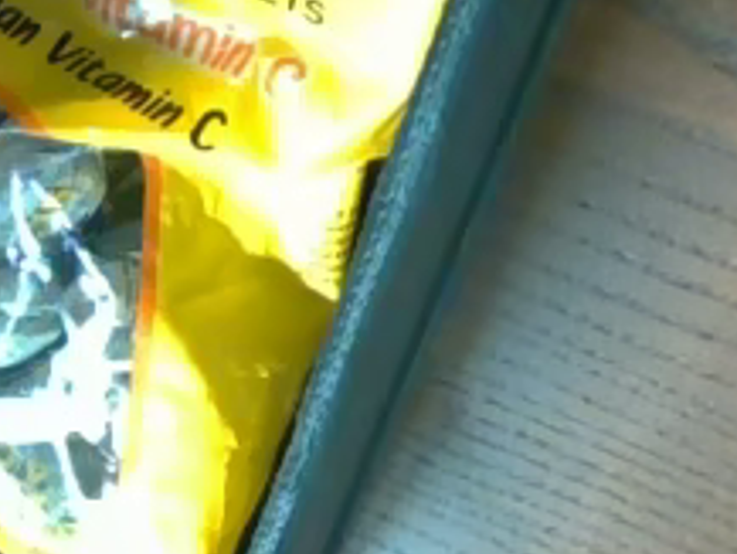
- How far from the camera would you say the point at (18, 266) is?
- The depth is 132 millimetres.
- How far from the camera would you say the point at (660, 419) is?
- The depth is 163 millimetres.
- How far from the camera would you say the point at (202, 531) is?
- The depth is 142 millimetres.
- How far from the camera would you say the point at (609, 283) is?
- The depth is 155 millimetres.
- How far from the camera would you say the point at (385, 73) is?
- The depth is 112 millimetres.
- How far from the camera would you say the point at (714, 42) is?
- The depth is 137 millimetres.
